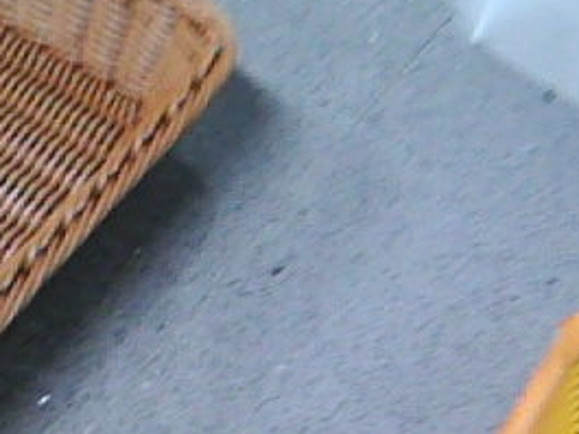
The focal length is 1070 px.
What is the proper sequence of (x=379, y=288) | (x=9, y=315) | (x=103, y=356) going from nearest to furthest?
(x=9, y=315), (x=103, y=356), (x=379, y=288)

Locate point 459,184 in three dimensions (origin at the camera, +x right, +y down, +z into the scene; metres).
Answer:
(0.087, -0.017, 0.548)

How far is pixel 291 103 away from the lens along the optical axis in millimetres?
565

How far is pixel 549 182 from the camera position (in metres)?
0.55

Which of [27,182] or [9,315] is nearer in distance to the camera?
[9,315]

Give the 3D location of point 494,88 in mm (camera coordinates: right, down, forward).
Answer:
(112, -70, 586)

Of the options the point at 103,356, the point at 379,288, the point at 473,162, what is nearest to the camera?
the point at 103,356

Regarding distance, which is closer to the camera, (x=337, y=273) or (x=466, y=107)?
(x=337, y=273)

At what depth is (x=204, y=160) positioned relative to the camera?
539mm

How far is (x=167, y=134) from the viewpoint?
1.499 feet

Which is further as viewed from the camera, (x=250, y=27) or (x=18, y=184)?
(x=250, y=27)

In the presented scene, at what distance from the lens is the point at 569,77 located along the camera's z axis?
0.57m

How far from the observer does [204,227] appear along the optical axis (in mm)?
517

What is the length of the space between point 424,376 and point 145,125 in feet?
0.55

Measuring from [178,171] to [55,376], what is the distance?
123mm

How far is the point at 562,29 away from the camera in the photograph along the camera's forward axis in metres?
0.54

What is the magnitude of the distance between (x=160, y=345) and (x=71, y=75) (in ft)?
0.49

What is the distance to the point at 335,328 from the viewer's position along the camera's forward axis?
0.49 meters

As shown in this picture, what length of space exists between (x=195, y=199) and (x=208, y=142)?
1.40 inches

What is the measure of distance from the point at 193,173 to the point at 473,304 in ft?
0.50

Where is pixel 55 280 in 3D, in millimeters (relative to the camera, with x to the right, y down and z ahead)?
(-107, 29, 491)

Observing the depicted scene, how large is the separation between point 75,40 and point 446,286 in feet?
0.72

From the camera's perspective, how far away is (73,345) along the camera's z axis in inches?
18.70
